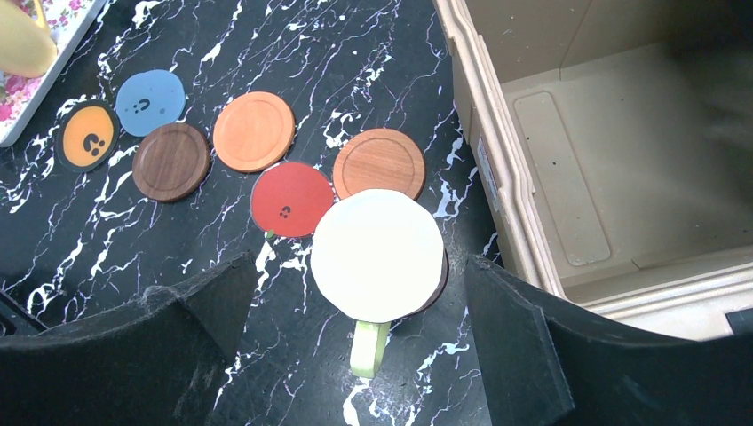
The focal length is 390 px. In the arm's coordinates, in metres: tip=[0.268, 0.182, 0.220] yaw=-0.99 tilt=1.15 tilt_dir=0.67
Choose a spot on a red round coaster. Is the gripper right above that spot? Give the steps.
Red round coaster: pixel (294, 195)
Spot straight below the gripper: (389, 284)
Error right in the picture ≈ -0.111 m
Error up in the picture ≈ 0.100 m
Picture right, in the arm's axes = (cos(yaw), sin(yaw)) = (cos(-0.99), sin(-0.99)) = (0.549, -0.836)
Picture up, in the arm's axes = (-sin(yaw), cos(yaw)) = (0.836, 0.549)
Move = error right · picture right + error up · picture up = -0.111 · (0.549, -0.836) + 0.100 · (0.836, 0.549) = (0.023, 0.148) m
New position = tip + move = (0.268, 0.182) + (0.023, 0.148) = (0.291, 0.330) m
Distance to move = √(0.023² + 0.148²) = 0.150 m
Lined up (within 0.02 m)? 0.150 ≥ 0.02, so no
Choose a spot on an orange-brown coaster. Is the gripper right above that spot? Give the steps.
Orange-brown coaster: pixel (255, 126)
Spot straight below the gripper: (389, 284)
Error right in the picture ≈ -0.155 m
Error up in the picture ≈ 0.177 m
Picture right, in the arm's axes = (cos(yaw), sin(yaw)) = (cos(-0.99), sin(-0.99)) = (0.549, -0.836)
Picture up, in the arm's axes = (-sin(yaw), cos(yaw)) = (0.836, 0.549)
Move = error right · picture right + error up · picture up = -0.155 · (0.549, -0.836) + 0.177 · (0.836, 0.549) = (0.063, 0.227) m
New position = tip + move = (0.268, 0.182) + (0.063, 0.227) = (0.331, 0.409) m
Distance to move = √(0.063² + 0.227²) = 0.236 m
Lined up (within 0.02 m)? 0.236 ≥ 0.02, so no
